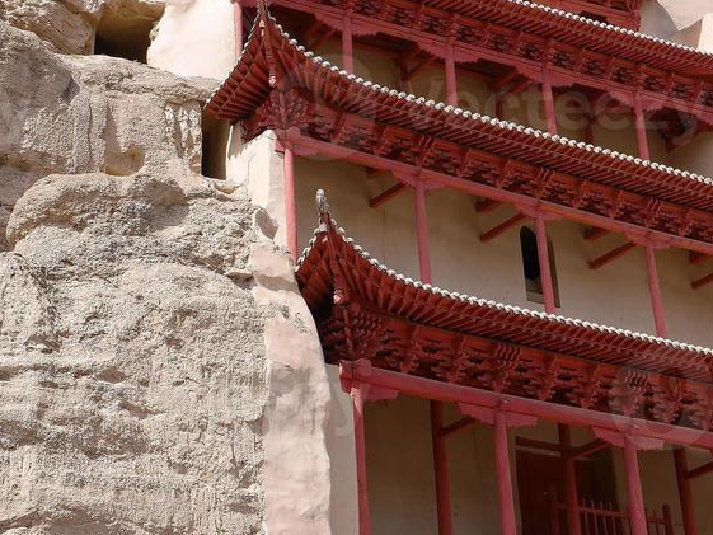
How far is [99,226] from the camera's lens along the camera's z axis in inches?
684

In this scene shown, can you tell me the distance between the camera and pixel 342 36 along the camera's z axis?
78.6 ft

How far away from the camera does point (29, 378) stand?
15908 millimetres

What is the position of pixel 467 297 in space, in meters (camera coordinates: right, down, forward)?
(1.16, 0.31, 18.18)

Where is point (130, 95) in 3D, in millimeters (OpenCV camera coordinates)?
(-2907, -2202, 21709)

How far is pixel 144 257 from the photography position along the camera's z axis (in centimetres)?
1743

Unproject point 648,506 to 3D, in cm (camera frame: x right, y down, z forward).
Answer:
(369, 301, 2224)

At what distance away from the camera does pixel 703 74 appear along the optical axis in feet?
85.8

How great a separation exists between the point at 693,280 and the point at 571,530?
6028 mm

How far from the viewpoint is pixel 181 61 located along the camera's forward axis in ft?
77.8

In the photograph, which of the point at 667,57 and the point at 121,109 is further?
the point at 667,57

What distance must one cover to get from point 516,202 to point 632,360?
10.8 ft

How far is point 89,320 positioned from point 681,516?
9.28 m

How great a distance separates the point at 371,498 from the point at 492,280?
431 cm

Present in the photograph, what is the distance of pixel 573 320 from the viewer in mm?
19049

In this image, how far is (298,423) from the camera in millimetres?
17228

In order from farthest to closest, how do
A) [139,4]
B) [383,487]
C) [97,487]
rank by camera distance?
[139,4]
[383,487]
[97,487]

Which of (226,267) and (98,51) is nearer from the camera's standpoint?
(226,267)

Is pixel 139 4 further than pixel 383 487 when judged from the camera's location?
Yes

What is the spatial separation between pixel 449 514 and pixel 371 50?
8.50m

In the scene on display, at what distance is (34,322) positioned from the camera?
16.2 metres

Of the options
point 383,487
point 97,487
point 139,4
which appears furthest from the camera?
point 139,4

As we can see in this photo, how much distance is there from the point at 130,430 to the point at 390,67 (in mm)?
10569
